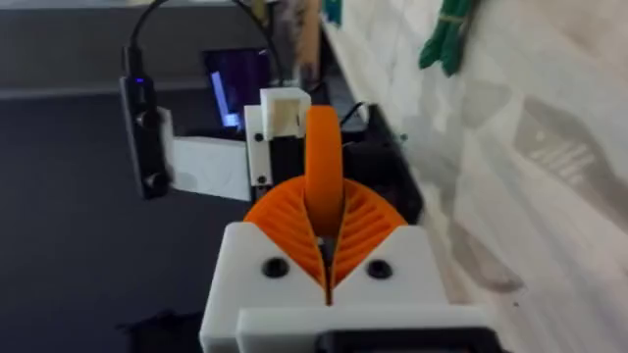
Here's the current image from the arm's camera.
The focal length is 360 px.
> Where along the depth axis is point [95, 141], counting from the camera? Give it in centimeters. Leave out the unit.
214.1
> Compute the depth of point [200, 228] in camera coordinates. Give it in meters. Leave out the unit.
2.083
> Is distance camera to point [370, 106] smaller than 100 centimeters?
Yes.
